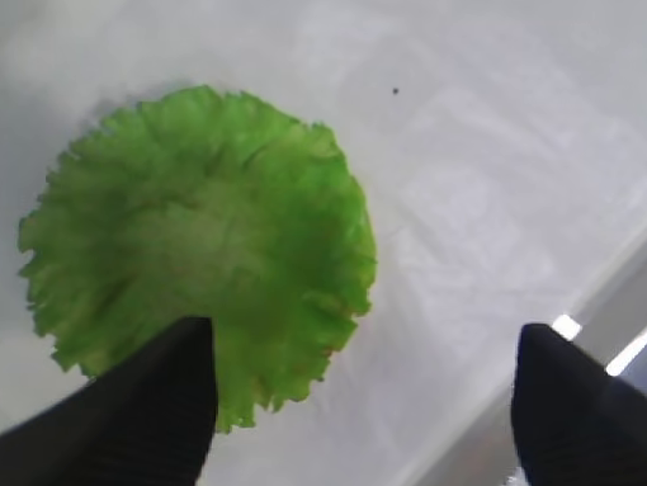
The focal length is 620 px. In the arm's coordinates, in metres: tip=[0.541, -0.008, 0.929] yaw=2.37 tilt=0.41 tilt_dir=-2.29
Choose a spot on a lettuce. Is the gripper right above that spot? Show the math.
Lettuce: at (201, 245)
Where the gripper would land: (375, 301)
Offset right in the picture ≈ -0.059 m
Offset up in the picture ≈ 0.021 m
Picture right, in the arm's axes = (cos(yaw), sin(yaw)) = (cos(2.37), sin(2.37)) = (-0.717, 0.697)
Picture up, in the arm's axes = (-sin(yaw), cos(yaw)) = (-0.697, -0.717)
Move = offset right × picture right + offset up × picture up = -0.059 × (-0.717, 0.697) + 0.021 × (-0.697, -0.717) = (0.028, -0.056) m
New position = tip + move = (0.541, -0.008) + (0.028, -0.056) = (0.569, -0.064) m
Distance to move = √(0.028² + (-0.056)²) = 0.063 m
Lined up (within 0.02 m)? 0.063 ≥ 0.02, so no
